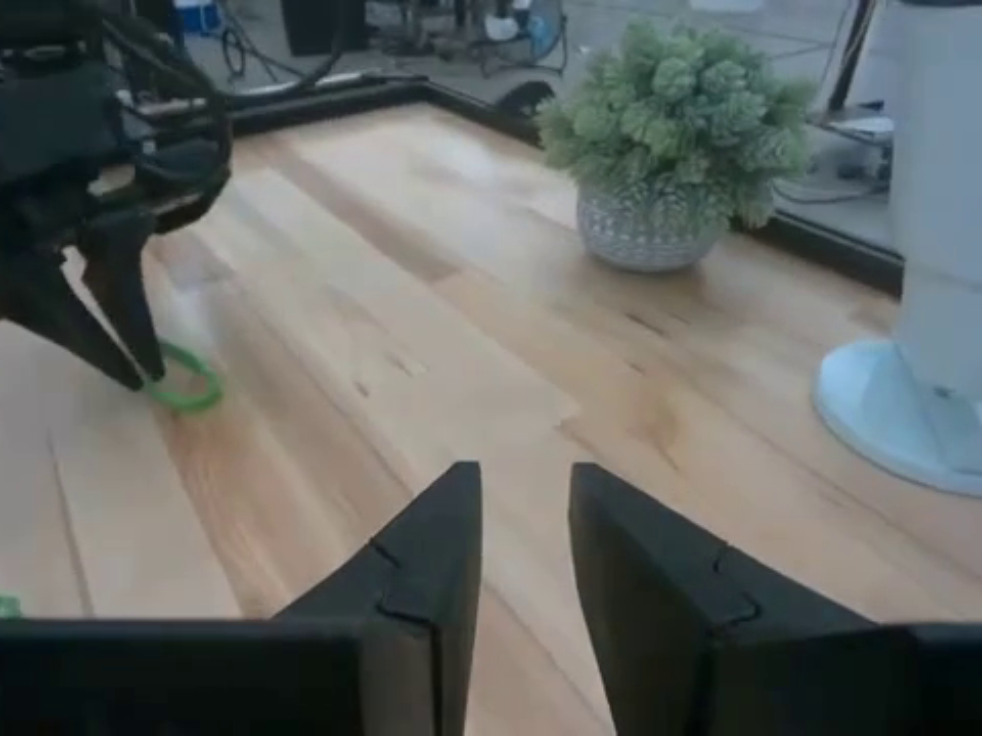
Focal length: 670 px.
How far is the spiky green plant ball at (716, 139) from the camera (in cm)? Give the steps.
Physical size ≈ 12.6 cm
Endpoints: (587, 75), (787, 175)
Size in the image = √((787 − 587)² + (175 − 75)²) = 224 px
Depth = focal length × physical size ÷ size in the image = 670 × 12.6 ÷ 224 = 37.7 cm
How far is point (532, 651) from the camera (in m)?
0.22
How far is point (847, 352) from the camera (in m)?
0.34
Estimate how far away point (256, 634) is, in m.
0.04
